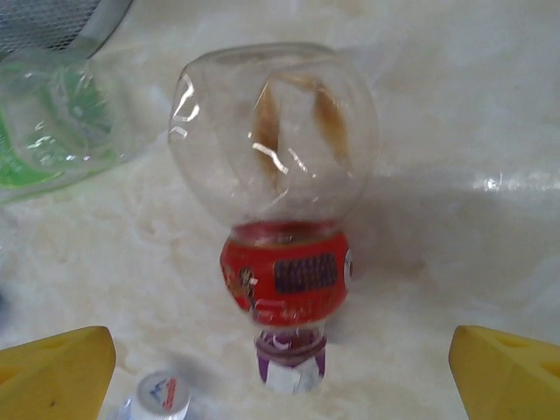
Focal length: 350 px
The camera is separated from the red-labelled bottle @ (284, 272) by 13 centimeters.
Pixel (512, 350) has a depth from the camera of 7 centimeters.
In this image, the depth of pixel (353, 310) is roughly 18 centimeters.
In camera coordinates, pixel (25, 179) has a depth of 17 centimeters.
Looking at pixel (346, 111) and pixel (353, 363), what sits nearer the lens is pixel (346, 111).
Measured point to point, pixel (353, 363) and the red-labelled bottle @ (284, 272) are 9 centimeters apart.
